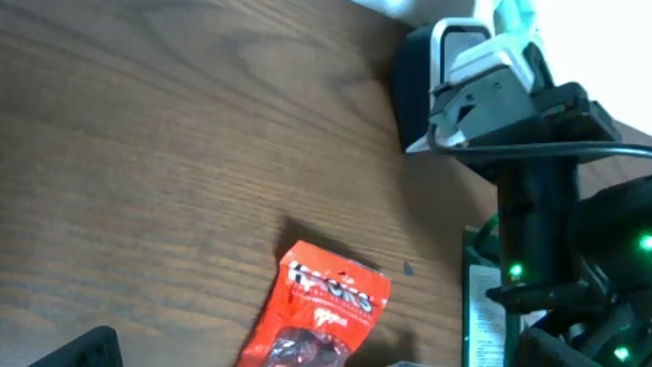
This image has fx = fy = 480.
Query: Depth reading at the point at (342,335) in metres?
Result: 0.401 m
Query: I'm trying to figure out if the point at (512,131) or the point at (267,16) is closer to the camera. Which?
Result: the point at (512,131)
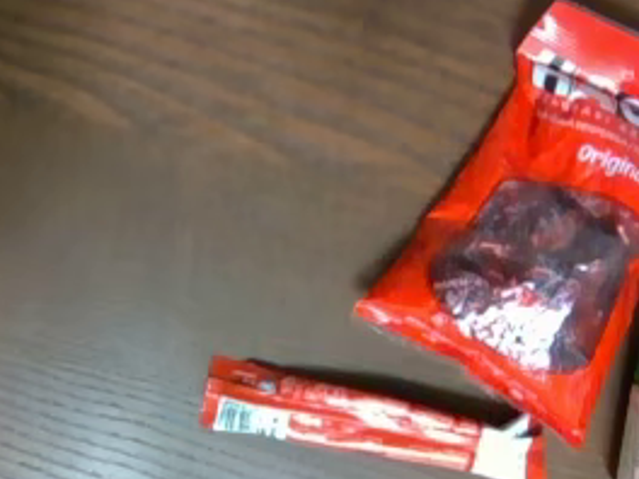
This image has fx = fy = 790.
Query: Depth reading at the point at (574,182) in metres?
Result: 0.339 m
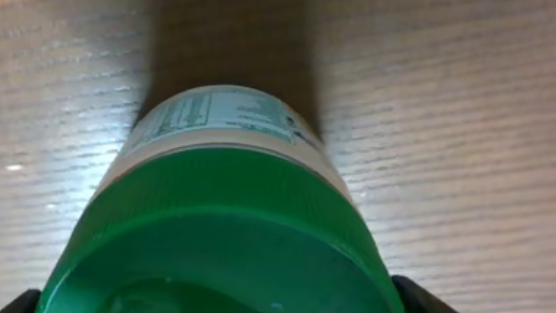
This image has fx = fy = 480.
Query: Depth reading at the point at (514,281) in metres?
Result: 0.182 m
